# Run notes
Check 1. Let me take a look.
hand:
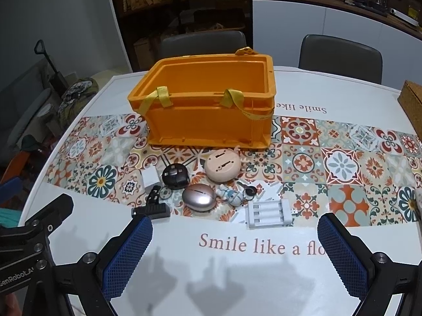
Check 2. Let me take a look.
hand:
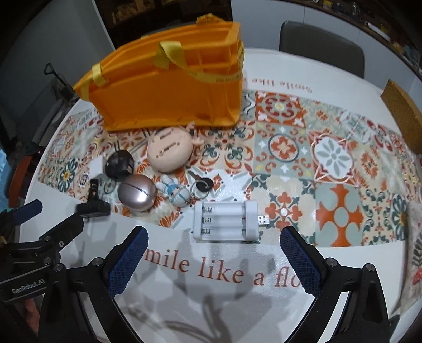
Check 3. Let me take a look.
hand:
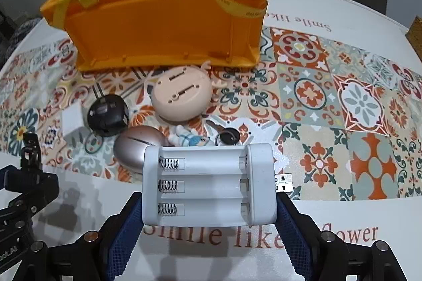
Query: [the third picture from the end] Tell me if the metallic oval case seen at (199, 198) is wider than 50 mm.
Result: yes
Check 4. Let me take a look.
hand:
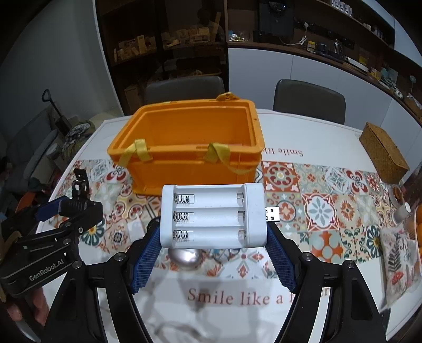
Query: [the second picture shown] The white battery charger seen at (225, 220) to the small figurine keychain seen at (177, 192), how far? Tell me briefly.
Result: About 67 mm.
